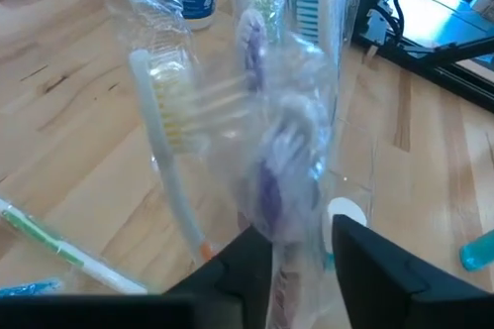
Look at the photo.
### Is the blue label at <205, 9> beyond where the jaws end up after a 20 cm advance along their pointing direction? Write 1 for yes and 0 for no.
1

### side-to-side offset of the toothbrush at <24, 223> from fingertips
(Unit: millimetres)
169 mm left

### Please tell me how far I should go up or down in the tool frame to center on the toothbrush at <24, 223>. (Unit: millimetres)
43 mm down

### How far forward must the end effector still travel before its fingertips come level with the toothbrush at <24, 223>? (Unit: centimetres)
approximately 7.9 cm

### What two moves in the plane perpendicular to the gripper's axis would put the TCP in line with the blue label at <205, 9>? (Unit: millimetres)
96 mm left, 107 mm up

